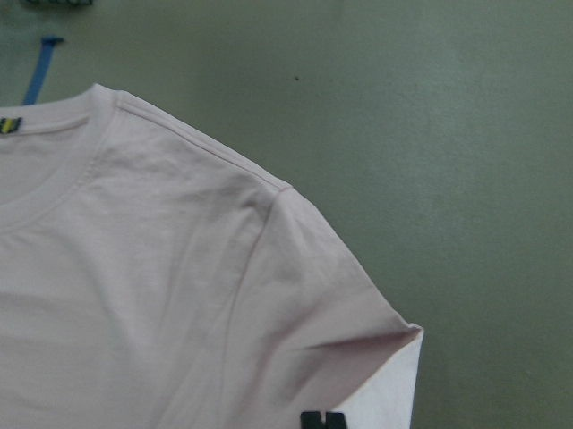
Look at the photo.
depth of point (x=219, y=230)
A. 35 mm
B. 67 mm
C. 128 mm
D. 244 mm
D.

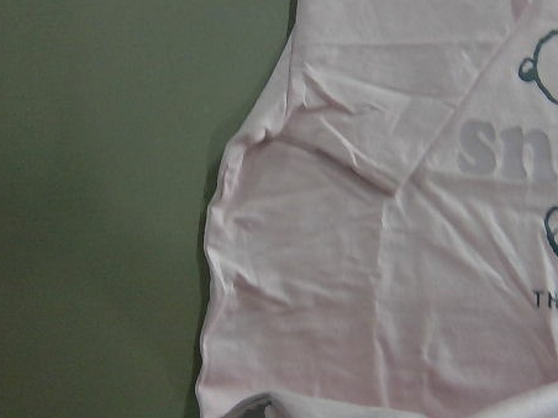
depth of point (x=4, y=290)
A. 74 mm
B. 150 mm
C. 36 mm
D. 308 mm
D.

